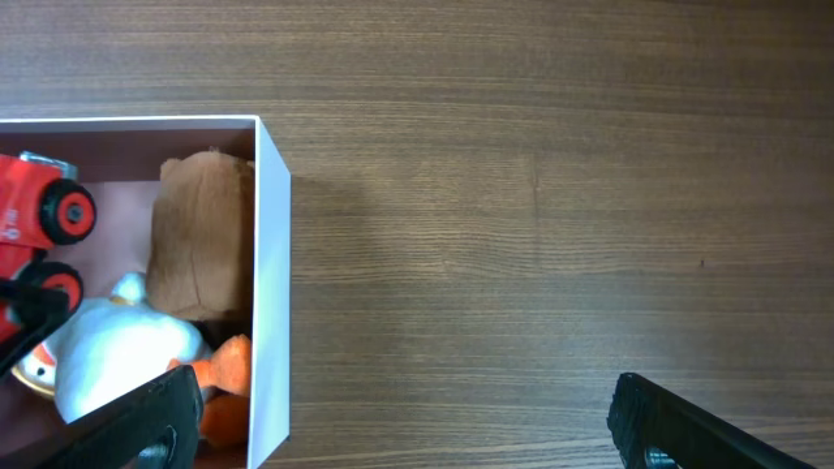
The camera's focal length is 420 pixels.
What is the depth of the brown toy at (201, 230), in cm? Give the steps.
Real span ≈ 10.0 cm
Opposite edges: (198, 320), (204, 152)
Apparent span = √((204 - 198)² + (320 - 152)²) = 168 px
Distance from the camera = focal length × real span / apparent span = 420 × 10.0 / 168 = 25.0 cm
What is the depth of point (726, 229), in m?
0.347
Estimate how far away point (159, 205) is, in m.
0.233
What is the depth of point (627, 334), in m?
0.320
